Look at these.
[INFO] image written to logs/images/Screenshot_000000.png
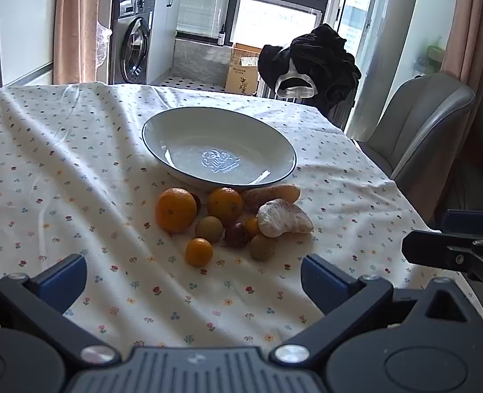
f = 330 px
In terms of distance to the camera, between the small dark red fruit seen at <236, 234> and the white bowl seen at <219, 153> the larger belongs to the white bowl.
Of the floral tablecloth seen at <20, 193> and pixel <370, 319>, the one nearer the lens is pixel <370, 319>.
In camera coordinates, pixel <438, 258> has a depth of 157 mm.
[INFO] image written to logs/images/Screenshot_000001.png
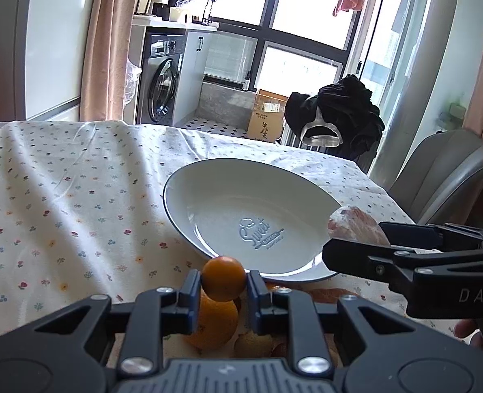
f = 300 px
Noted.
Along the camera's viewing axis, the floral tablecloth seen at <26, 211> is 256 mm out.
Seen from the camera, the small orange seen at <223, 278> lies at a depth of 143 mm.
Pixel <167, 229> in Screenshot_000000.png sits 324 mm from the camera.
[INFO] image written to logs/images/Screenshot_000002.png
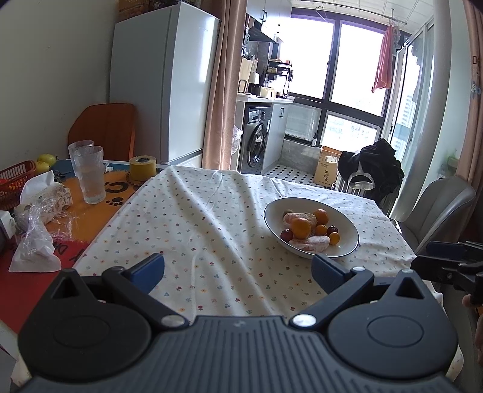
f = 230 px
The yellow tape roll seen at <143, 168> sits 580 mm from the camera.
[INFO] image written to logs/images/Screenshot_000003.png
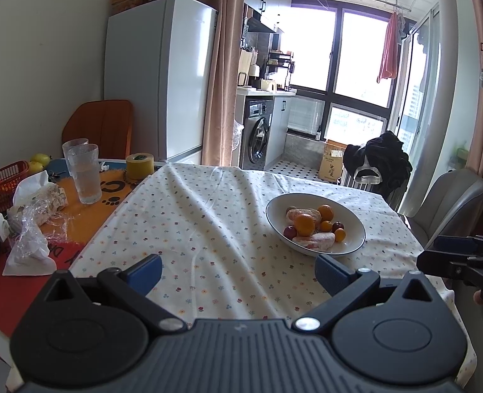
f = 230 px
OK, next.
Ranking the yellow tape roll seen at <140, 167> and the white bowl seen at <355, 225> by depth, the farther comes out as the yellow tape roll.
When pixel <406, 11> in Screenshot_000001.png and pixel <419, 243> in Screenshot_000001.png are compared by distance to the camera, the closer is pixel <419, 243> in Screenshot_000001.png.
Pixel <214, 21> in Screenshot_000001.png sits 2504 mm from the camera.
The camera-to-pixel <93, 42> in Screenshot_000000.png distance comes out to 1233 mm.
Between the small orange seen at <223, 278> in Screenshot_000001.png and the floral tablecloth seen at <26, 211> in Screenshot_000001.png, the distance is 243 mm.
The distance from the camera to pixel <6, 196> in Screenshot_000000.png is 301 mm.
